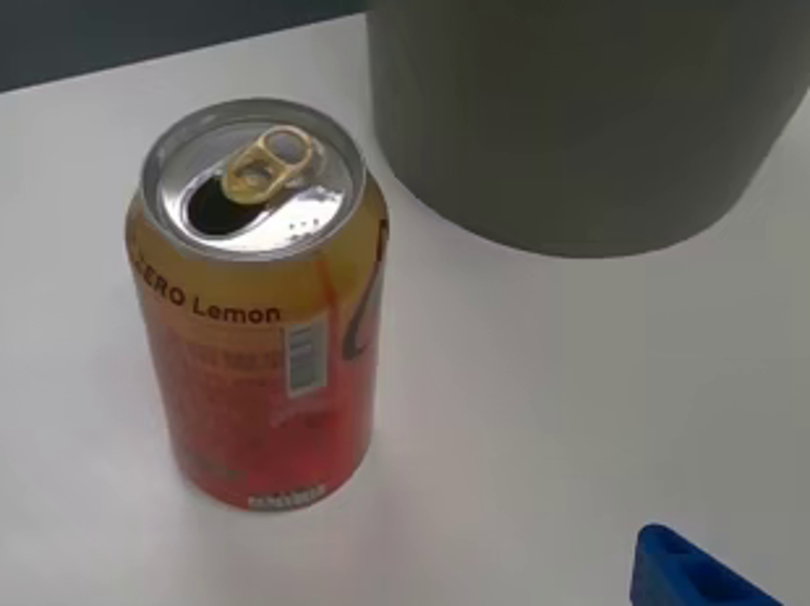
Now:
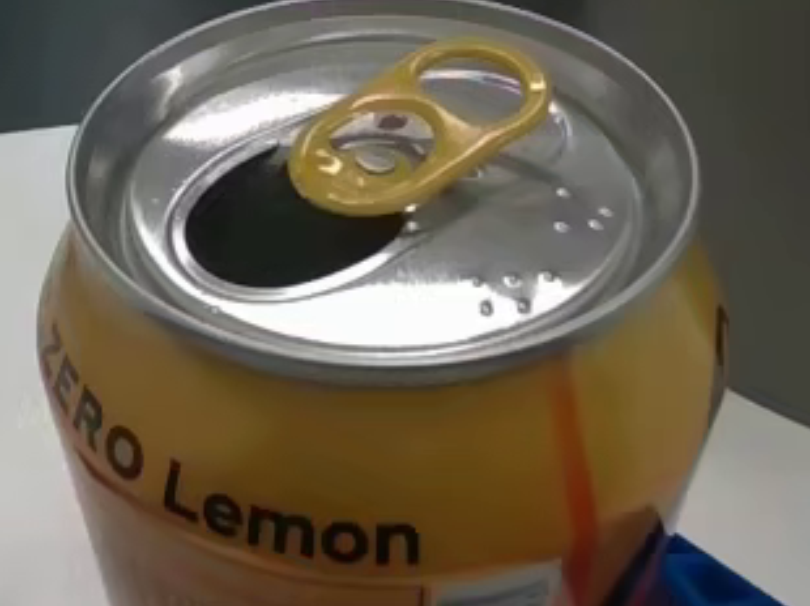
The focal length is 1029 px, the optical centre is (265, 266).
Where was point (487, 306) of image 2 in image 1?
[295, 233]
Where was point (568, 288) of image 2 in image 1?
[321, 223]
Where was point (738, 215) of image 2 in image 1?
[450, 132]
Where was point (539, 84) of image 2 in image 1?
[312, 141]
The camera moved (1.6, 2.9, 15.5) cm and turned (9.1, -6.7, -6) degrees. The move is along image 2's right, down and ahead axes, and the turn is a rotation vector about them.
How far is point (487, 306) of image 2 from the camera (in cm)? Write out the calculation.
Same point in image 1: (295, 233)
Lens distortion: small
With the camera's turn undone = (295, 233) rotated by (-9.1, 6.7, 6) degrees = (412, 407)
Shift in y = 407 - 306 = 101 px
Pixels from centre = 407 - 266 = 141 px
Depth = (focal length * move down - pixels from centre * move ahead) / shift = (1029 * 2.9 - 141 * 15.5) / 101 = (2984.1 - 2185.5) / 101 = 798.6 / 101 = 7.9 cm
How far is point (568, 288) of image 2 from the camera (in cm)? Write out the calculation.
Same point in image 1: (321, 223)
Lens distortion: small
With the camera's turn undone = (321, 223) rotated by (-9.1, 6.7, 6) degrees = (439, 400)
Shift in x = 439 - 568 = -129 px
Pixels from centre = 439 - 265 = 174 px
Depth = (focal length * move right - pixels from centre * move ahead) / shift = (1029 * 1.6 - 174 * 15.5) / (-129) = (1646.4 - 2697) / (-129) = -1050.6 / (-129) = 8.1 cm
